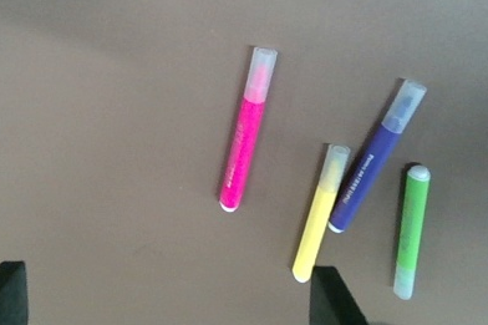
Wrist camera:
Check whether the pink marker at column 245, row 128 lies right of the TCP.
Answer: yes
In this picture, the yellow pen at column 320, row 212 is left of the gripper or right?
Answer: right
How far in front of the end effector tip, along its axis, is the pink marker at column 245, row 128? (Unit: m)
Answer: 0.176m
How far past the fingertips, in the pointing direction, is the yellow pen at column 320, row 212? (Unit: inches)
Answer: 8.0in
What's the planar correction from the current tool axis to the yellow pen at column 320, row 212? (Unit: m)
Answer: 0.103m right; 0.033m down
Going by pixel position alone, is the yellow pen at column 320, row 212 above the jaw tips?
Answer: yes
